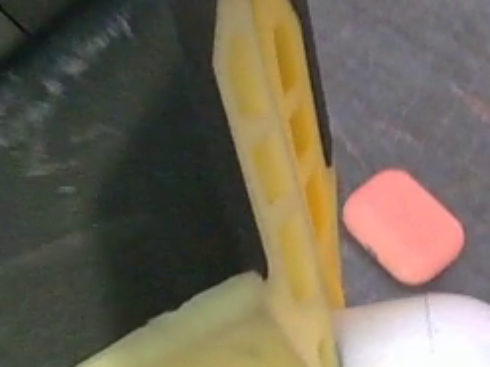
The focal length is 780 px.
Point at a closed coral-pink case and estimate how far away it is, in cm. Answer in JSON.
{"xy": [405, 225], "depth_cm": 38.8}
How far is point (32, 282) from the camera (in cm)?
8.6
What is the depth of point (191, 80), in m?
0.078
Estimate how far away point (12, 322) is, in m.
0.089
